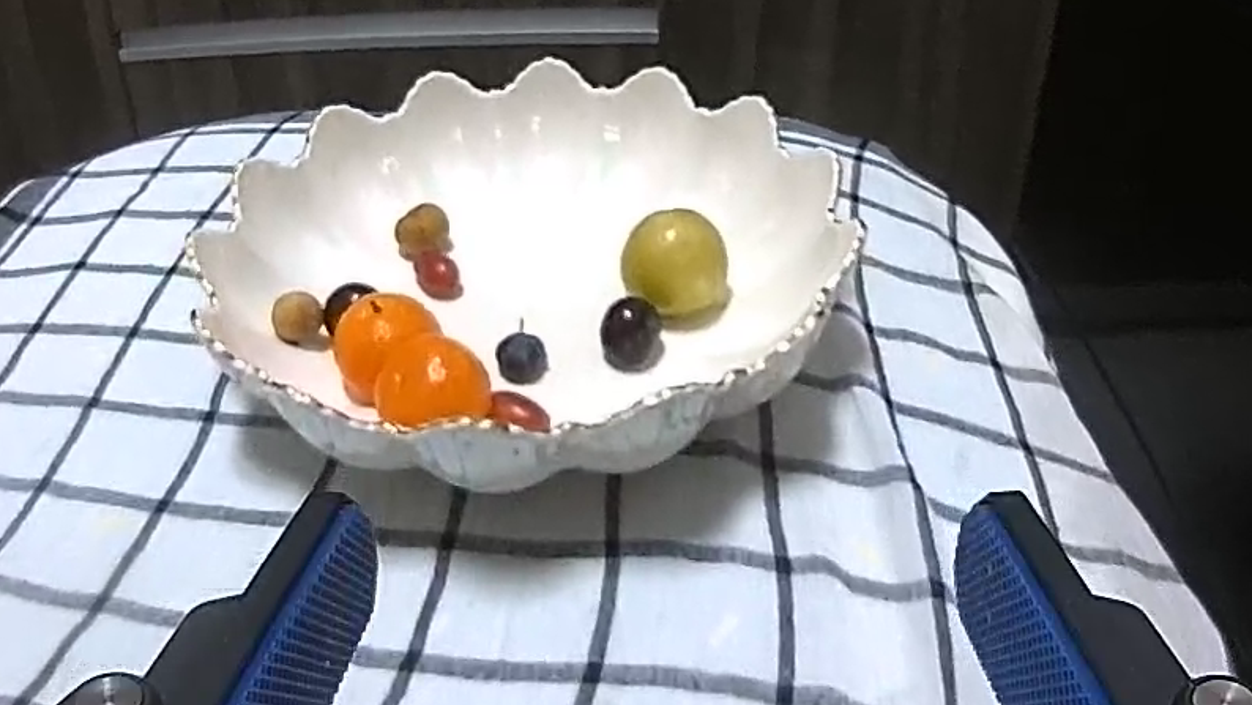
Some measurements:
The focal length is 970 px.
Operator: Which has the lower depth value, the white scalloped bowl near <541, 171> or the green fruit near <672, 256>?
Robot: The green fruit
Operator: From this photo, how wide is the green fruit near <672, 256>?
Robot: Approx. 4.5 cm
